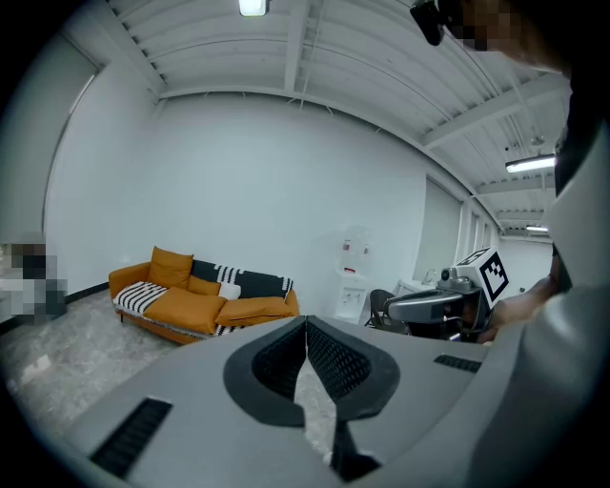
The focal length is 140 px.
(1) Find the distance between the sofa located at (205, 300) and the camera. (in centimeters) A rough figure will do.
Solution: ~94cm
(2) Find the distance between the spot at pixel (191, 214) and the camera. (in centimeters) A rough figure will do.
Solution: ~131cm
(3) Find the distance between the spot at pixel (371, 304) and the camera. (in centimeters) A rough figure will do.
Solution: ~133cm
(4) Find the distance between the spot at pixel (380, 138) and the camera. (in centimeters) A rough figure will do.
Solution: ~153cm
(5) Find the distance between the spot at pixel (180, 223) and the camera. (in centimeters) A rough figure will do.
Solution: ~129cm
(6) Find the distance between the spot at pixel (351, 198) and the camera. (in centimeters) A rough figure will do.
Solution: ~152cm
